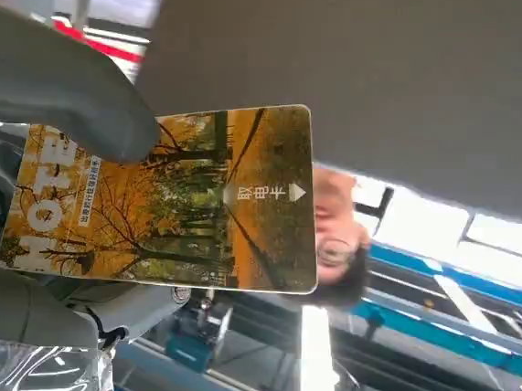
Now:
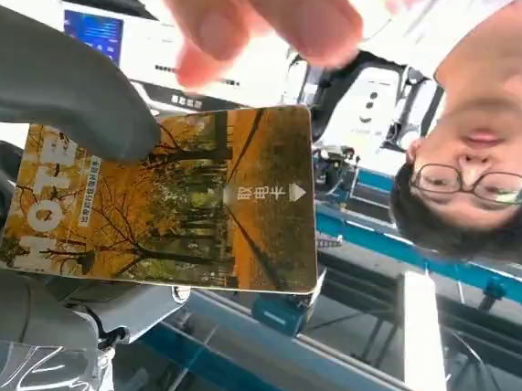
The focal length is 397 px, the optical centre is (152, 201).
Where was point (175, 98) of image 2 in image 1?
hidden
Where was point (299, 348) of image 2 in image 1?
[208, 383]
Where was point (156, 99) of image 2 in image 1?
hidden
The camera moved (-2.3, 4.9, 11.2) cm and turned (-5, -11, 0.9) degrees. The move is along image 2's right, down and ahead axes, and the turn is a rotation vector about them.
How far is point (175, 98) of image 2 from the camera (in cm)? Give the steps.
In image 1: hidden, so can't triangulate
Depth by eye ≈ 761.0 cm
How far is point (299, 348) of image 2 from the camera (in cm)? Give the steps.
In image 1: (208, 383)
Lens distortion: small
Corrected for the turn = (208, 383) rotated by (5, 11, -0.9) degrees = (288, 348)
Disparity in x = 288 - 299 = -11 px
Pixels from centre = 288 - 152 = 136 px
Depth = (focal length · move right - pixels from centre · move ahead) / disparity = (397 · (-2.3) - 136 · 11.2) / (-11) = (-913.1 - 1523.2) / (-11) = -2436.3 / (-11) = 221.5 cm
